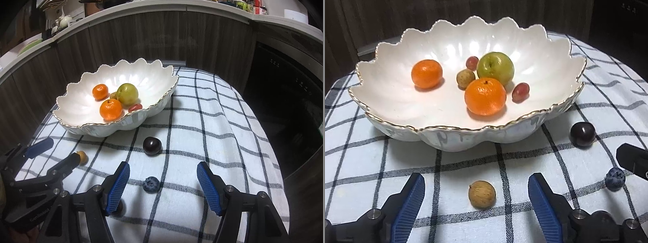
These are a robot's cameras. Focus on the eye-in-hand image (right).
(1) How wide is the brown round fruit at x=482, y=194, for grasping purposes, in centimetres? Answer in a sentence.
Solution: The real-world width of the brown round fruit at x=482, y=194 is close to 2.2 centimetres.
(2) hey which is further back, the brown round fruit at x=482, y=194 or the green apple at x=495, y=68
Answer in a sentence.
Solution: When the brown round fruit at x=482, y=194 and the green apple at x=495, y=68 are compared by camera distance, the farther is the green apple.
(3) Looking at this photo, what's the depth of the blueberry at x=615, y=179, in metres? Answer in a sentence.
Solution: From where the picture was taken, the blueberry at x=615, y=179 is about 0.141 metres away.
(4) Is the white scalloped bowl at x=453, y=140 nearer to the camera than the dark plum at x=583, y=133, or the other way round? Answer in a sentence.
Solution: Looking at the dark plum at x=583, y=133 and the white scalloped bowl at x=453, y=140, the camera sits closer to the white scalloped bowl.
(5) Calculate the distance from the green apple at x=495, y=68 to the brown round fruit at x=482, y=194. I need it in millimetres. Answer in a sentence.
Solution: Between the green apple at x=495, y=68 and the brown round fruit at x=482, y=194, the distance is 148 millimetres.
